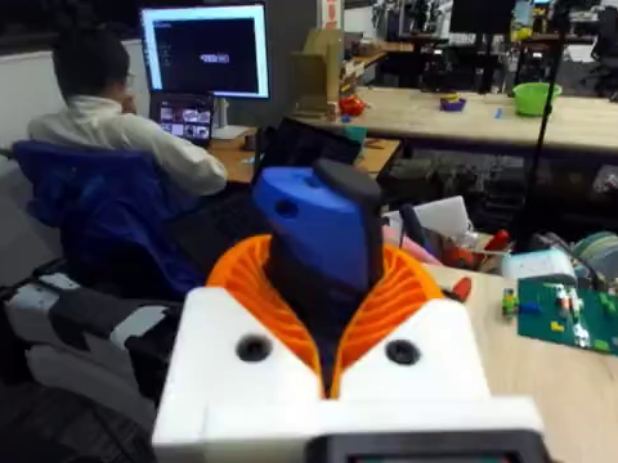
Judging from the image, how far is point [66, 180] from point [46, 236] in m? Round it. Answer: 1.2 m
Which is at less depth: point [291, 147] or point [556, 374]? Answer: point [556, 374]
What depth does the camera see point [66, 180] at in m? Round it. Answer: 1.4 m
